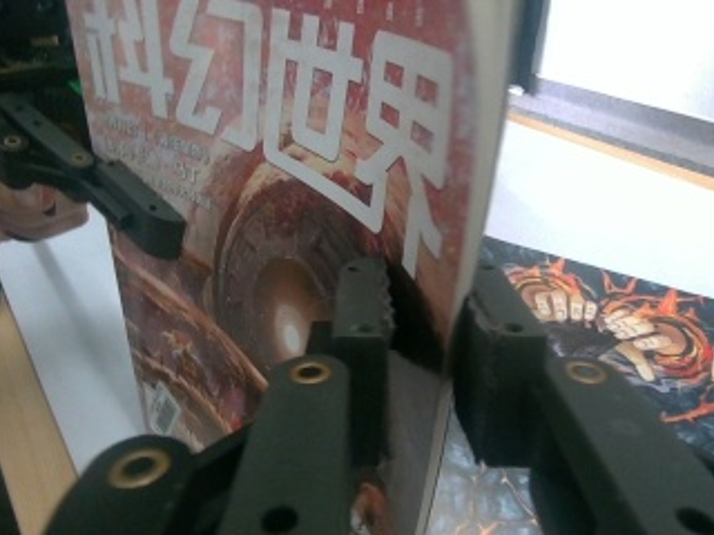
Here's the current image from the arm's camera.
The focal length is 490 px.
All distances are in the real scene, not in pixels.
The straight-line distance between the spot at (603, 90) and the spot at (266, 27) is 1973mm.
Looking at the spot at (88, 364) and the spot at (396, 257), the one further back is the spot at (88, 364).
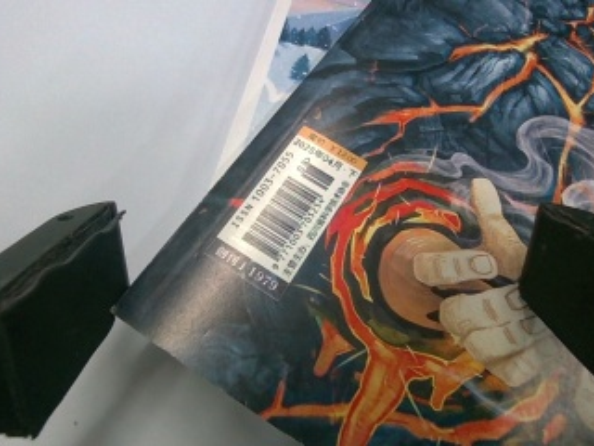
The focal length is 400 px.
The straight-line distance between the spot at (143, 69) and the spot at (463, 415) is 143mm.
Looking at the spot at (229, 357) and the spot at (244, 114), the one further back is the spot at (244, 114).
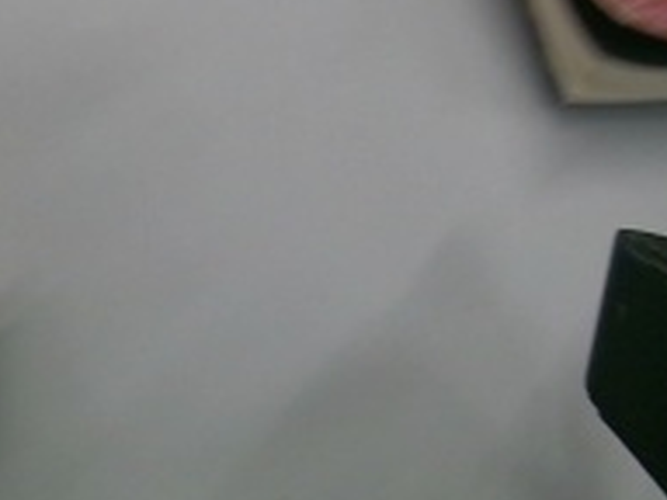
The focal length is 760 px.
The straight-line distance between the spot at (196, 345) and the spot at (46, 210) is 31mm.
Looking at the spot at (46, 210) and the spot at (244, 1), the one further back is the spot at (244, 1).
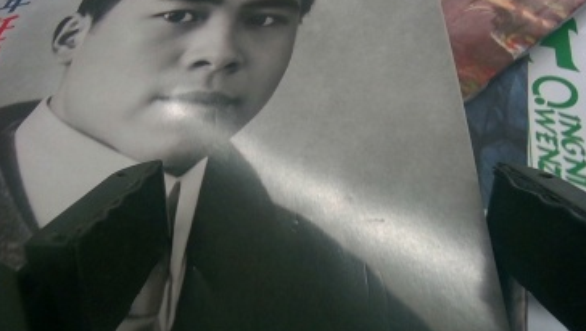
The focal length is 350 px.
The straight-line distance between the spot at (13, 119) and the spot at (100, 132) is 38mm.
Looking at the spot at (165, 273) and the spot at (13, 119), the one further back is the spot at (13, 119).
